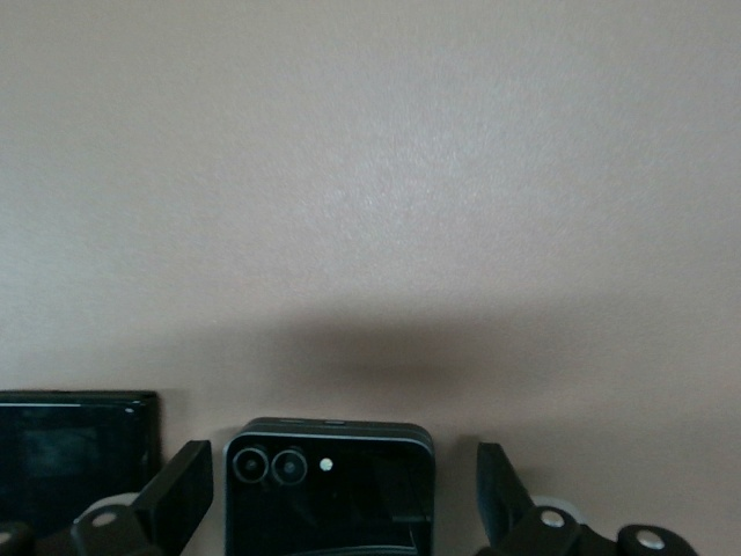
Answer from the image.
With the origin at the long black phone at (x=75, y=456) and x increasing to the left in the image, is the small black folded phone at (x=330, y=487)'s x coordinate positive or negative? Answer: negative
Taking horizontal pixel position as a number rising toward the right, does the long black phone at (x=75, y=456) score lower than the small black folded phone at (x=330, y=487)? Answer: yes
